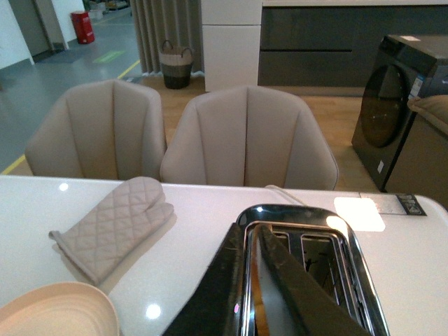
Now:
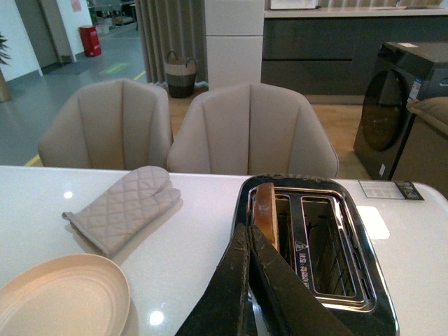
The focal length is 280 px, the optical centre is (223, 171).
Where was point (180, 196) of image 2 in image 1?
[173, 211]
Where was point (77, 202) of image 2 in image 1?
[65, 219]
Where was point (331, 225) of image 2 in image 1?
[332, 265]
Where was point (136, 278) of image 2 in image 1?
[127, 307]
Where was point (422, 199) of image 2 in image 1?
[425, 214]
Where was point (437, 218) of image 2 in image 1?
[440, 236]
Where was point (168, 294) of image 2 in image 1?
[159, 325]
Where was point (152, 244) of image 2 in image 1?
[143, 267]
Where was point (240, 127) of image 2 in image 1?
[236, 132]
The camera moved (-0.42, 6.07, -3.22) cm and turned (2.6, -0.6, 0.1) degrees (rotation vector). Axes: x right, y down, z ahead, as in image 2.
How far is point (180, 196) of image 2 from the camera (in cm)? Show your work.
Match in image 1: (173, 211)
Lens distortion: small
Corrected for the turn = (173, 211) rotated by (-2.6, 0.6, -0.1) degrees = (176, 224)
Shift in y = 224 − 196 = 28 px
Pixels from centre = 224 − 171 = 53 px
Depth = (focal length × move down − pixels from centre × move ahead) / shift = (280 × 6.07 − 53 × (-3.22)) / 28 = (1699.6 − (-170.66)) / 28 = 1870.26 / 28 = 66.8 cm
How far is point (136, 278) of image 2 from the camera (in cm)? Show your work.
Match in image 1: (127, 307)
Lens distortion: small
Corrected for the turn = (127, 307) rotated by (-2.6, 0.6, -0.1) degrees = (128, 323)
Shift in y = 323 − 278 = 45 px
Pixels from centre = 323 − 171 = 152 px
Depth = (focal length × move down − pixels from centre × move ahead) / shift = (280 × 6.07 − 152 × (-3.22)) / 45 = (1699.6 − (-489.44)) / 45 = 2189.04 / 45 = 48.6 cm
